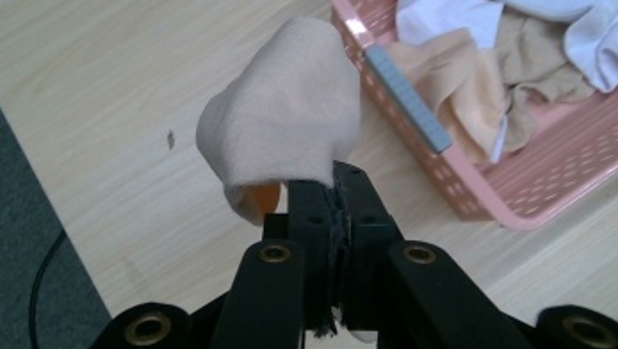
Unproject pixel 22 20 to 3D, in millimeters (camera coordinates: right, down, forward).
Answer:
(-262, -141, 335)

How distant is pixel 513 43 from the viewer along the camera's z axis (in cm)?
32.0

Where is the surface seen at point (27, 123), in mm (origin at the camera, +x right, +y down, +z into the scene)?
(-243, -44, 317)

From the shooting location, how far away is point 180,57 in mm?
332

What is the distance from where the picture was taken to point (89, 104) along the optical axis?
321 mm

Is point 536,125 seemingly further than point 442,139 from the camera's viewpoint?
Yes

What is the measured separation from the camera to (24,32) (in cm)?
33.3

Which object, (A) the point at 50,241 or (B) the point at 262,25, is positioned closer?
(B) the point at 262,25

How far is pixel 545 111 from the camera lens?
326 millimetres

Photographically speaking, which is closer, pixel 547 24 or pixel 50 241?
pixel 547 24

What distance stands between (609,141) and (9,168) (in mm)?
1158

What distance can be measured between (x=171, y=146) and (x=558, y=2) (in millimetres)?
337

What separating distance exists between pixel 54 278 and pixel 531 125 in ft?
3.286

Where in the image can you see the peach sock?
(284, 113)

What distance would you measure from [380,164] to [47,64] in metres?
0.304

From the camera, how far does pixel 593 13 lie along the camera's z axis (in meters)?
0.297

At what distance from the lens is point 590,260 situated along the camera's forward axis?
12.14 inches

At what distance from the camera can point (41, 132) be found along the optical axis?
31.6cm
